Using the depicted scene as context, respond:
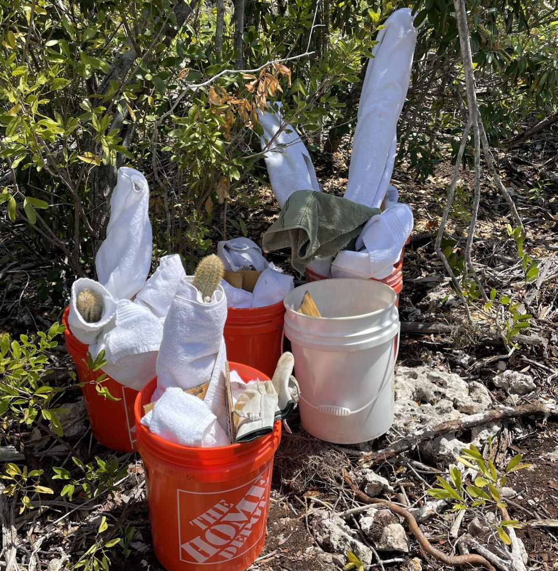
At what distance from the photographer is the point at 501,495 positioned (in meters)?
2.34

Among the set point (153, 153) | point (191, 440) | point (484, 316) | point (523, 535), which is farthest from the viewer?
point (484, 316)

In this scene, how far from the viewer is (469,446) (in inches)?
97.3

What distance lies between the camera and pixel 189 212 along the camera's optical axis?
10.5ft

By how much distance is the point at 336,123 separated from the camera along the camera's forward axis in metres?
3.90

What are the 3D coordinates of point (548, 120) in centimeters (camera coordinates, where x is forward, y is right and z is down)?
(425, 182, -111)

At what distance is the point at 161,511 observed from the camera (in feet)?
6.51

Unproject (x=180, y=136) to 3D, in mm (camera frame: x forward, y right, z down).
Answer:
(2396, -374, -565)

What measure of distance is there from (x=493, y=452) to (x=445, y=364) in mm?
574

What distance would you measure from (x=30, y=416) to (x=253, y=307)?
101 centimetres

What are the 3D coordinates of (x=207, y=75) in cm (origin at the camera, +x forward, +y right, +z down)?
(260, -30, -86)

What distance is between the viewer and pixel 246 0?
11.0ft

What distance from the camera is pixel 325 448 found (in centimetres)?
255

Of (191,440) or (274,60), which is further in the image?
(274,60)

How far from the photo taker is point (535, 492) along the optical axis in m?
2.35

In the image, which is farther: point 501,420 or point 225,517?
point 501,420

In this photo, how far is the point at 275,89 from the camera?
8.10 ft

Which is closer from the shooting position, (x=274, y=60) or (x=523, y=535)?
(x=523, y=535)

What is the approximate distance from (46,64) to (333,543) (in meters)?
2.22

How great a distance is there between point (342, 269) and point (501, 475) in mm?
1041

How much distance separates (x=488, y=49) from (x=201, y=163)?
4.81 ft

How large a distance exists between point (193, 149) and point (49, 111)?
0.79m

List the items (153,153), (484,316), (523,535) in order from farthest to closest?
1. (484,316)
2. (153,153)
3. (523,535)
